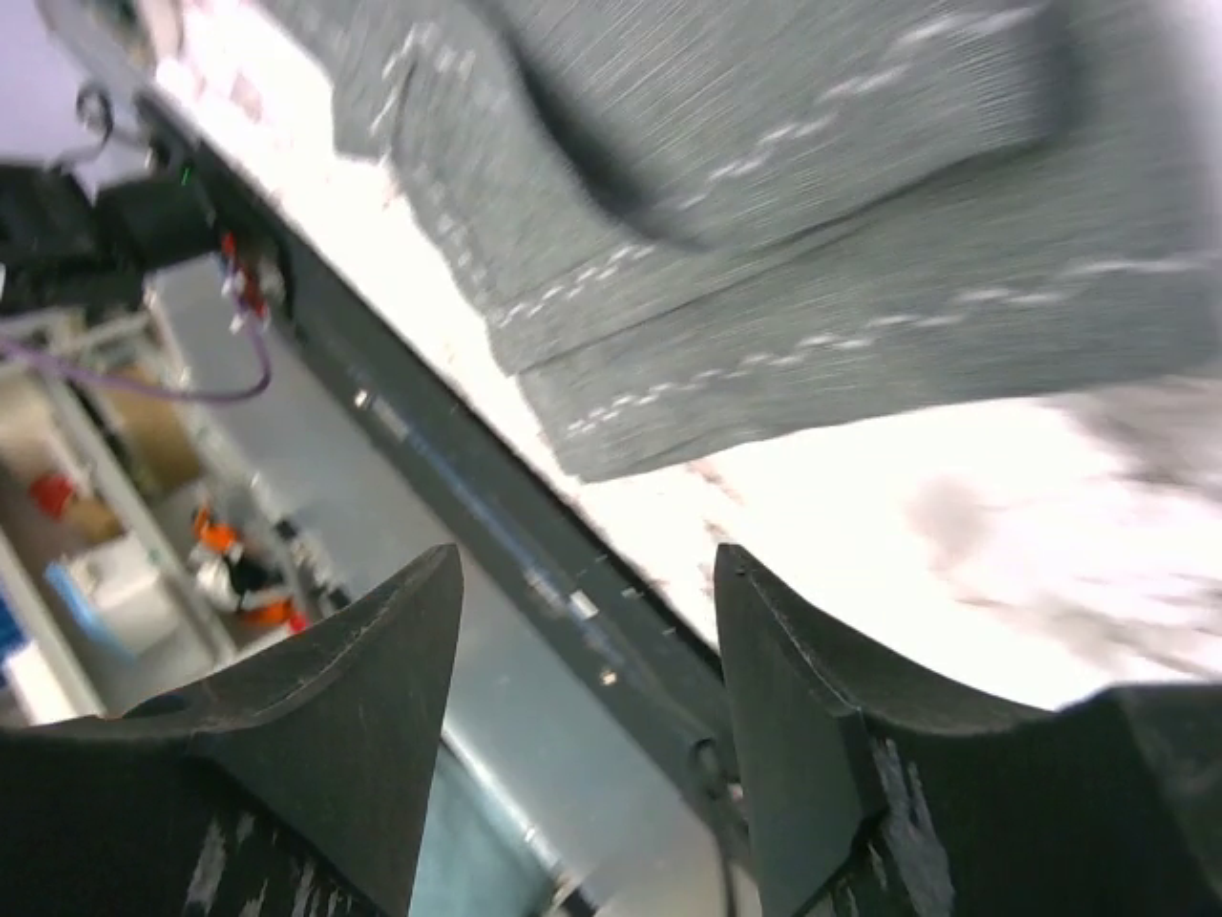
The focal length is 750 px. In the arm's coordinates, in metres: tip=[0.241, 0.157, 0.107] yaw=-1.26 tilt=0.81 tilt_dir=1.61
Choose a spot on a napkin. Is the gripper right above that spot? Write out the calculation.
Napkin: pixel (764, 172)
Where the gripper would land: (843, 378)
Gap right in the image ≈ -0.029 m
Gap up in the image ≈ 0.048 m
Image right, in the arm's axes = (cos(yaw), sin(yaw)) = (cos(-1.26), sin(-1.26)) = (0.306, -0.952)
Image up, in the arm's axes = (-sin(yaw), cos(yaw)) = (0.952, 0.306)
Move = gap right × image right + gap up × image up = -0.029 × (0.306, -0.952) + 0.048 × (0.952, 0.306) = (0.037, 0.042) m
New position = tip + move = (0.241, 0.157) + (0.037, 0.042) = (0.278, 0.199) m
Length of the move = √(0.037² + 0.042²) = 0.056 m
Lined up (within 0.02 m)? 0.056 ≥ 0.02, so no
